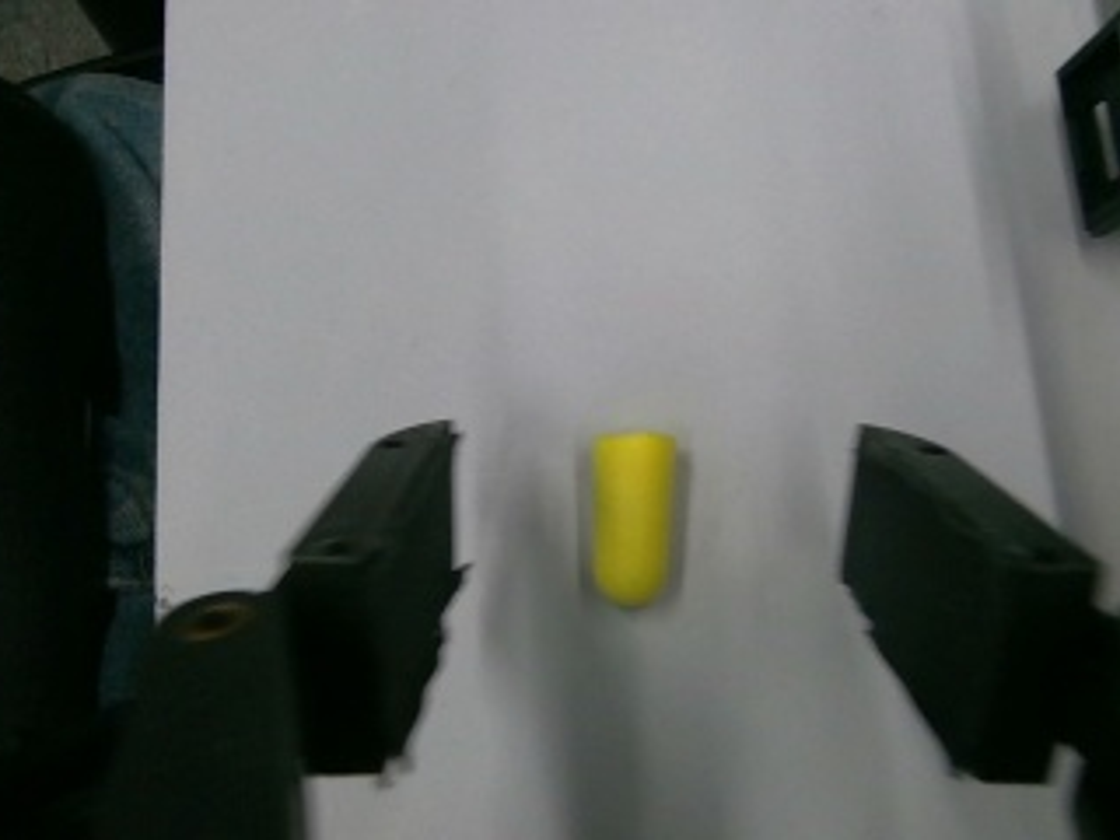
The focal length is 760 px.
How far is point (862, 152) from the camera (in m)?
0.125
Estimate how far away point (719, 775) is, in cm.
11.1
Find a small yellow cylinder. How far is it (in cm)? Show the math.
Location: (635, 516)
Opposite edges: (633, 432), (633, 607)
Span in pixels = 607 - 432 = 175 px
Actual span ≈ 2.5 cm
Depth = focal length * actual span / span in pixels = 760 * 2.5 / 175 = 10.9 cm
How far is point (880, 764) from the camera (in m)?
0.109
